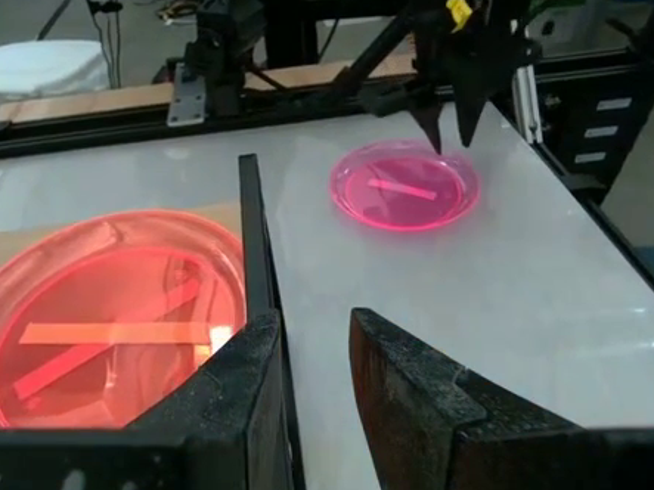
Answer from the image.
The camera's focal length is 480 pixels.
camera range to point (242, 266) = 24.5 cm
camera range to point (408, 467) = 7.4 cm
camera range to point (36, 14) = 362.0 cm
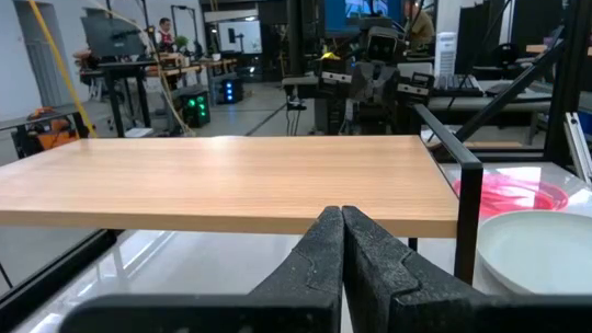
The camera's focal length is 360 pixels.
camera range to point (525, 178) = 61.4 cm
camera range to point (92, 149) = 39.3 cm
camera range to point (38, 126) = 338.3 cm
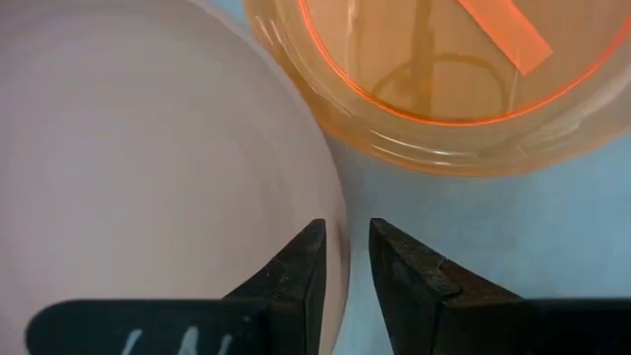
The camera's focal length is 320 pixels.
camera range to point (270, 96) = 13.0 cm
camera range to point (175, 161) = 14.2 cm
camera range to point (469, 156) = 11.6 cm
